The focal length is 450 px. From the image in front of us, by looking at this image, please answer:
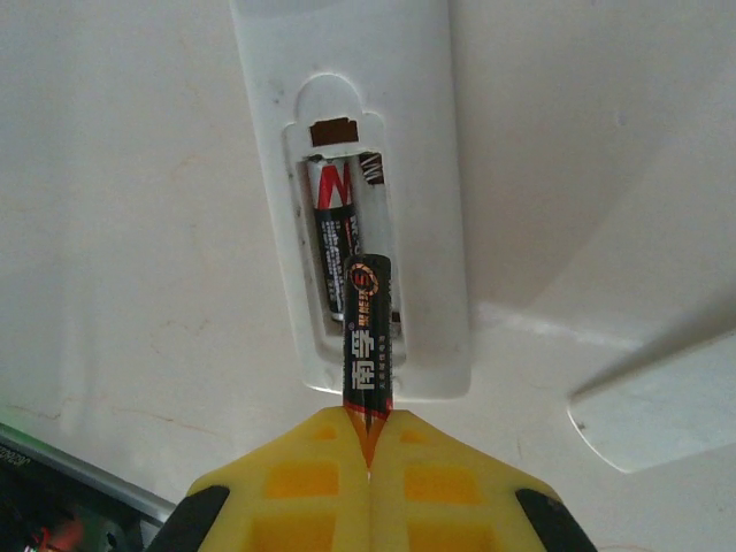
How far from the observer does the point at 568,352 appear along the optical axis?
0.117 meters

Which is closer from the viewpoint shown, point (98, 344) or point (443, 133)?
point (443, 133)

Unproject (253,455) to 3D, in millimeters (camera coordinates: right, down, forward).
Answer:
(-18, 29, 72)

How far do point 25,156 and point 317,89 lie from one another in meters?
0.137

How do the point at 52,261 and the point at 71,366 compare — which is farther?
the point at 71,366

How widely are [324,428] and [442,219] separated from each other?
5.5 cm

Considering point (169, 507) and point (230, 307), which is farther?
point (169, 507)

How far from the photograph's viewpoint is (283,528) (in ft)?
0.191

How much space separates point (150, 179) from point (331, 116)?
3.21 inches

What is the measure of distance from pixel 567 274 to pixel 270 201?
76mm

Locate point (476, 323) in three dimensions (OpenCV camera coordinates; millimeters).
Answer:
(30, 13, 124)

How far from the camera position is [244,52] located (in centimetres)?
10.3

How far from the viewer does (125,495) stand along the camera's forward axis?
0.231 meters

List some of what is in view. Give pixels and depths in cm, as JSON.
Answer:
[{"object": "seated battery", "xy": [331, 230], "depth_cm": 11.0}, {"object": "held battery", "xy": [368, 334], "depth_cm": 9.0}, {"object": "remote control", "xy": [345, 69], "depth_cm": 9.5}]

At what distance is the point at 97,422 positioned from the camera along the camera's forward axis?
216 millimetres

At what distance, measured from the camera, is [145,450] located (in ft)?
0.684

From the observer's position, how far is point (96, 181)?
15.9 centimetres

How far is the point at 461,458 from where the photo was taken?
0.072 m
